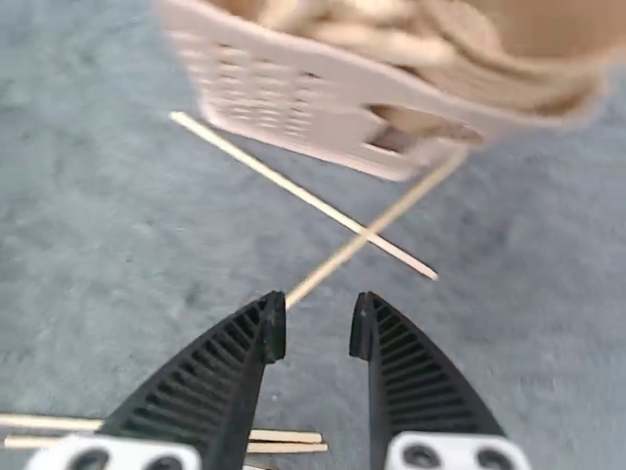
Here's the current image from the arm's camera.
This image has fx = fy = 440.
Euclidean the cup at pixel (548, 40)–the basket at pixel (294, 98) = 3.9 inches
the cup at pixel (548, 40) distance from lens = 4.4 inches
estimated depth of the basket at pixel (294, 98) = 7.2 inches
closer to camera (point (219, 305) vs point (557, 34)) = point (557, 34)
point (519, 381) depth from viewpoint = 11.8 inches
